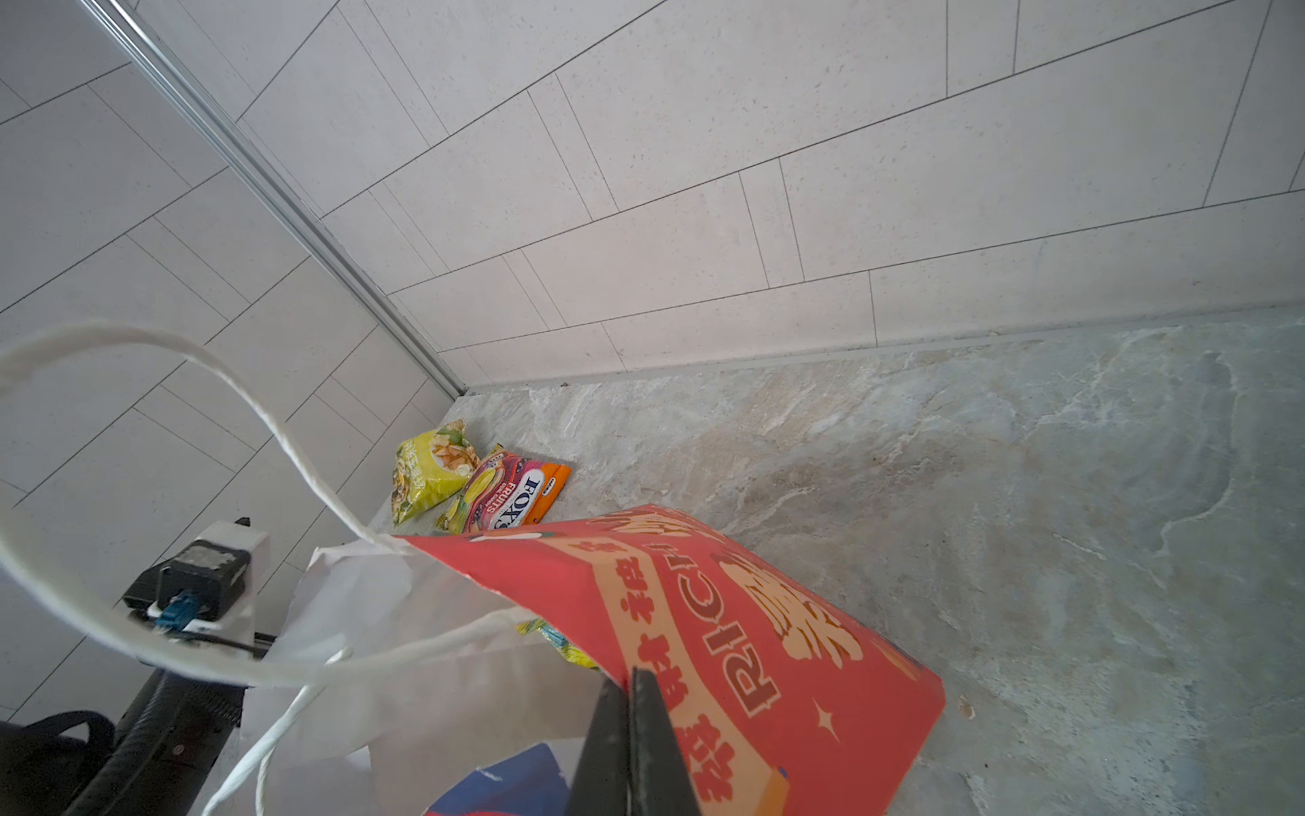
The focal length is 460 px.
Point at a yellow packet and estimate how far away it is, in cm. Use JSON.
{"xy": [437, 460], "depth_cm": 65.1}
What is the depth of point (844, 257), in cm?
44.9
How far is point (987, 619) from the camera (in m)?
0.298
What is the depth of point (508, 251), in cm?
60.8
